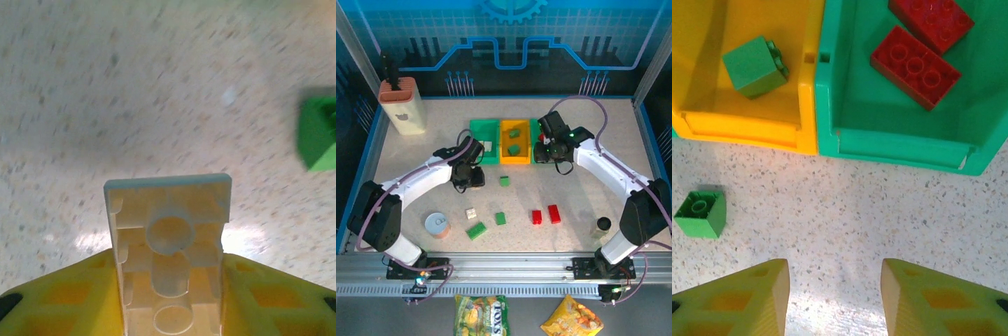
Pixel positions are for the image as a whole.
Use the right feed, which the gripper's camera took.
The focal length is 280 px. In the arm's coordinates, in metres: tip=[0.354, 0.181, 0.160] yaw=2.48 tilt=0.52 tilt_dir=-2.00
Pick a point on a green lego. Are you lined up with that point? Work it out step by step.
Green lego: pixel (753, 66)
Spot straight below the gripper: (856, 218)
Error right in the picture ≈ -0.077 m
Error up in the picture ≈ 0.124 m
Picture right, in the arm's axes = (cos(yaw), sin(yaw)) = (cos(2.48), sin(2.48)) = (-0.789, 0.614)
Picture up, in the arm's axes = (-sin(yaw), cos(yaw)) = (-0.614, -0.789)
Move = error right · picture right + error up · picture up = -0.077 · (-0.789, 0.614) + 0.124 · (-0.614, -0.789) = (-0.015, -0.145) m
Goal = tip + move = (0.354, 0.181) + (-0.015, -0.145) = (0.339, 0.036) m
Length of the move = √((-0.015)² + (-0.145)²) = 0.146 m
Lined up (within 0.02 m)? 0.146 ≥ 0.02, so no
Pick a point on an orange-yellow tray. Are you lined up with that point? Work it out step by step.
Orange-yellow tray: pixel (745, 127)
Spot straight below the gripper: (856, 218)
Error right in the picture ≈ -0.080 m
Error up in the picture ≈ 0.073 m
Picture right, in the arm's axes = (cos(yaw), sin(yaw)) = (cos(2.48), sin(2.48)) = (-0.789, 0.614)
Picture up, in the arm's axes = (-sin(yaw), cos(yaw)) = (-0.614, -0.789)
Move = error right · picture right + error up · picture up = -0.080 · (-0.789, 0.614) + 0.073 · (-0.614, -0.789) = (0.018, -0.107) m
Goal = tip + move = (0.354, 0.181) + (0.018, -0.107) = (0.372, 0.074) m
Length of the move = √(0.018² + (-0.107)²) = 0.109 m
Lined up (within 0.02 m)? 0.109 ≥ 0.02, so no
